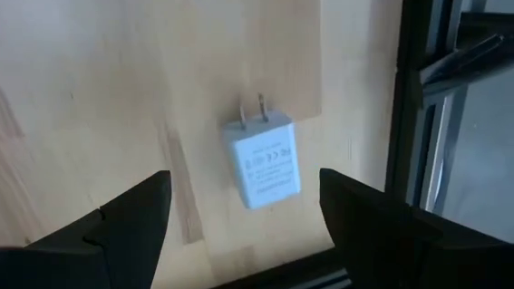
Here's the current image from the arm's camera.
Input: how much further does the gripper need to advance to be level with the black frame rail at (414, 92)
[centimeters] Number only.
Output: 7
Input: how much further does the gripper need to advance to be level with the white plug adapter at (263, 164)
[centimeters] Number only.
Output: 5
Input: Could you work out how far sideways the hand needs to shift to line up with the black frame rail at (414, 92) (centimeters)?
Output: right: 10
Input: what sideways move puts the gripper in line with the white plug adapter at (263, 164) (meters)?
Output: right: 0.01
